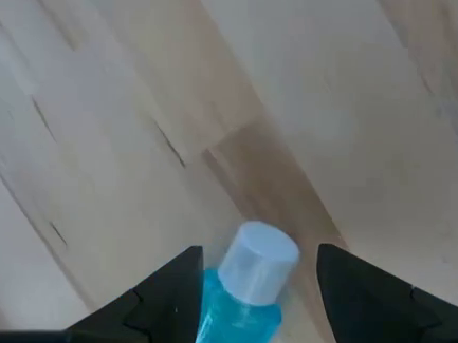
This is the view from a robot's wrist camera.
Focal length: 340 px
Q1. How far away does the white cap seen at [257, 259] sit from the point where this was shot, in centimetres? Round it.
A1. 11 centimetres

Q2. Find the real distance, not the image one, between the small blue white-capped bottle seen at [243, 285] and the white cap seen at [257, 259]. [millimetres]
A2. 11 millimetres

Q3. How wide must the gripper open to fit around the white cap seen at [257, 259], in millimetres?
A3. 23 millimetres

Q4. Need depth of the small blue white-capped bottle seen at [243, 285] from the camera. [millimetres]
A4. 115 millimetres

